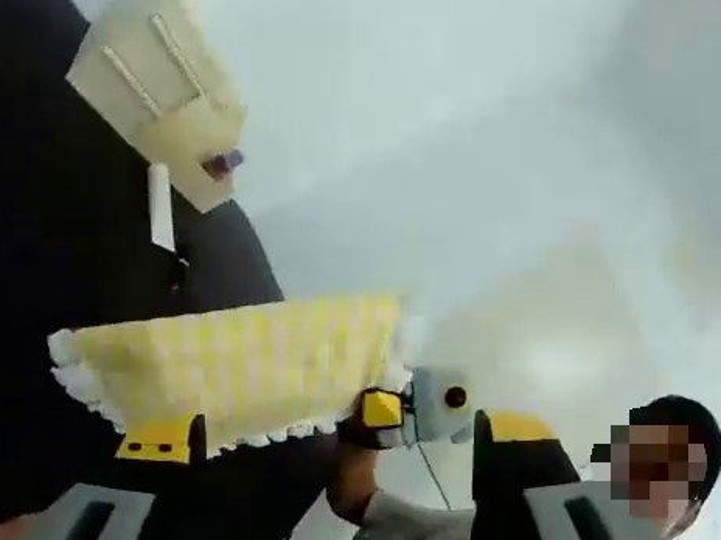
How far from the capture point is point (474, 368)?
749 mm

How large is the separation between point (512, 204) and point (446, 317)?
0.396 metres

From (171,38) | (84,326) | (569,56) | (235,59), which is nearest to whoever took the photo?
(84,326)

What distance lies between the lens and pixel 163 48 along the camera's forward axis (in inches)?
9.62

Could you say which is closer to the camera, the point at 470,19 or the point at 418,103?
the point at 470,19

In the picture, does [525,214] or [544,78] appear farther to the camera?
[544,78]

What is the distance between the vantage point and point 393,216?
0.903 meters

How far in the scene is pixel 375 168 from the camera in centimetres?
96.2

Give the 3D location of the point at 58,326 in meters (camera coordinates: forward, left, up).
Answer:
(0.124, 0.169, -0.033)

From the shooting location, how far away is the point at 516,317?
2.545ft

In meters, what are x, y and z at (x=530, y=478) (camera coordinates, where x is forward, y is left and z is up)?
(0.066, -0.047, -0.055)

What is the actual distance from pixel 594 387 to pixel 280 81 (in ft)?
3.532

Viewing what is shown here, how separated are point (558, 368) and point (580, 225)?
0.435 meters

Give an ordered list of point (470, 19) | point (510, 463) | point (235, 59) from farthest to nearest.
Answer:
point (470, 19) > point (235, 59) > point (510, 463)

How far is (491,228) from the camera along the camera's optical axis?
33.95 inches

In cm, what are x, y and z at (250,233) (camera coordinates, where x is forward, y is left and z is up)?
(86.3, 29.9, 10.1)

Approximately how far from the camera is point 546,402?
2.283ft

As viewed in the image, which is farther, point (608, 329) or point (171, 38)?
point (608, 329)

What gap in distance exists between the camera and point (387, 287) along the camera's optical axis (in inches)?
32.99

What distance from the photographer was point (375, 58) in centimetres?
64.1

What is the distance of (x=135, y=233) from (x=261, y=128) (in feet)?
1.661

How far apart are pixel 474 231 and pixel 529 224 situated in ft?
0.580

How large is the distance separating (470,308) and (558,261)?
31.0cm
